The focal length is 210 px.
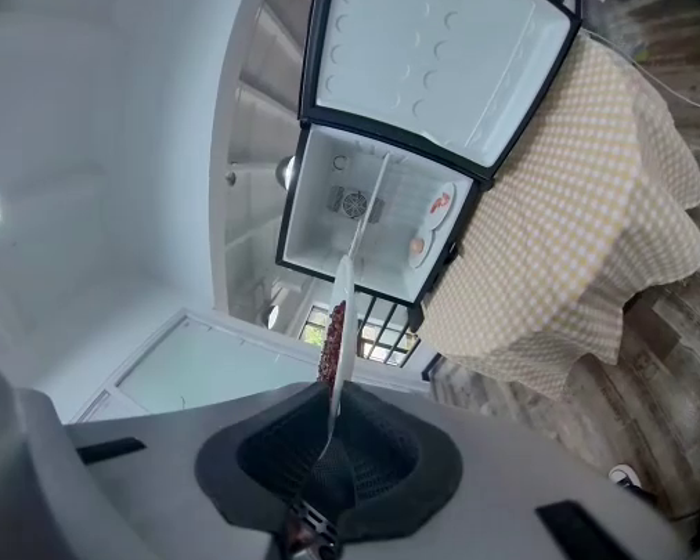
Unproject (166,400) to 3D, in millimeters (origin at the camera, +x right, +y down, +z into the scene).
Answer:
(-1243, 831, 1014)

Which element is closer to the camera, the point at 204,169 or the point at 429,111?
the point at 429,111

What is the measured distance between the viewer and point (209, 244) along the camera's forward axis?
1518mm

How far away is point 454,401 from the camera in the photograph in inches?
52.82

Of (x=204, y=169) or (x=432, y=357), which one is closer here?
(x=204, y=169)

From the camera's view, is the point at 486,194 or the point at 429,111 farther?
the point at 486,194

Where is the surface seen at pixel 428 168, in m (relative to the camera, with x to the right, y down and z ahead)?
(0.213, -0.300, 0.513)

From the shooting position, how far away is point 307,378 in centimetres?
158.5

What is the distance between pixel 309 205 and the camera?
633mm

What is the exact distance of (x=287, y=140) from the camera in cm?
443.1

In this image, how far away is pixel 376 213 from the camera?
723 mm

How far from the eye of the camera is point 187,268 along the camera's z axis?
168.4 centimetres

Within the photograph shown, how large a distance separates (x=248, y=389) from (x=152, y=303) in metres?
1.359

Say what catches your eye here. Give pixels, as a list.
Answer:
- plate (345,286)

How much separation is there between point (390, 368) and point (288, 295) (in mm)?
3677

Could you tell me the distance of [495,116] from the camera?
30.6cm

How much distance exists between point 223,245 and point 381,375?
73.03 inches

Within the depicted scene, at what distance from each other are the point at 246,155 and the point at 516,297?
4.579 m
